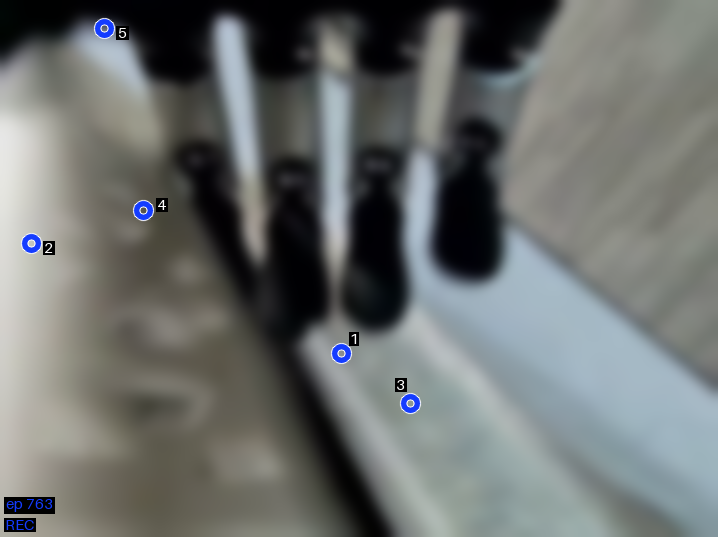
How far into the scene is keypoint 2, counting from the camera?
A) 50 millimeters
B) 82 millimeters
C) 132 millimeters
C

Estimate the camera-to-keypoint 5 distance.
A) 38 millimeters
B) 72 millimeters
B

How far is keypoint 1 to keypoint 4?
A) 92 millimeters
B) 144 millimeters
A

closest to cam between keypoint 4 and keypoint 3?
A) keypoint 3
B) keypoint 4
B

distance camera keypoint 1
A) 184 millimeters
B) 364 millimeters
A

